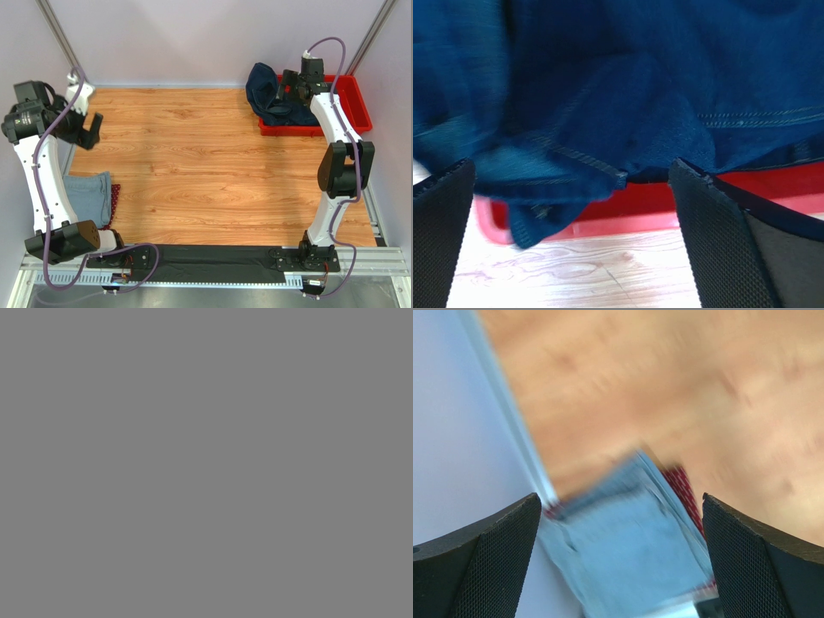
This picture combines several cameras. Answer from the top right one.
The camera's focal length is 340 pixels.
Tell me how much farther the gripper must advance to line up with the red tray seen at x=797, y=178. Measure in mm.
=> Approx. 45 mm.
Side of the red tray seen at x=797, y=178 with respect to the end effector: left or right?
=> Right.
